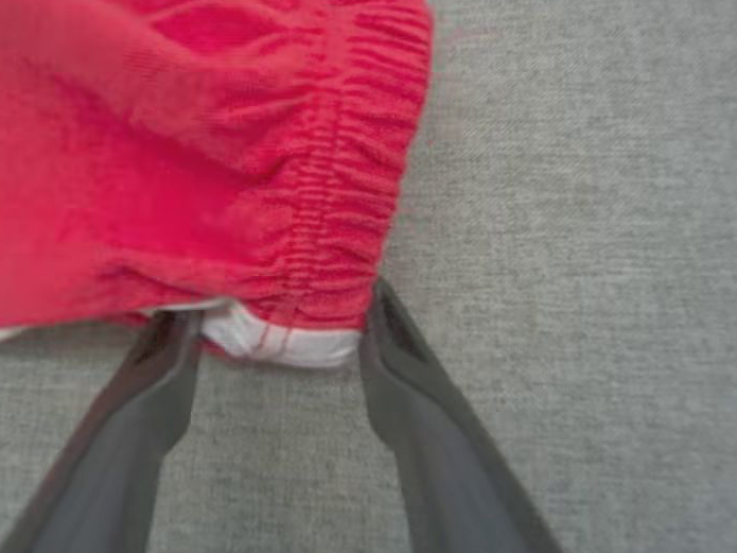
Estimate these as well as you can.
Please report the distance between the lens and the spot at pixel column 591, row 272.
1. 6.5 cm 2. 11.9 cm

2

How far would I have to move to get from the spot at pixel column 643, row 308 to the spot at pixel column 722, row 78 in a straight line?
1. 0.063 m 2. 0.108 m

1

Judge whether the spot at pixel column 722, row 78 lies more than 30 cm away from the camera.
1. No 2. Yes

1

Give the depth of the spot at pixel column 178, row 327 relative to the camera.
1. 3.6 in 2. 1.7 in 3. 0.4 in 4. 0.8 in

1

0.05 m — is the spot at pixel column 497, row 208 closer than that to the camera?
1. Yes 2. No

2

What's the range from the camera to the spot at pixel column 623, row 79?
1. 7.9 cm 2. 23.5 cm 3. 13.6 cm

3

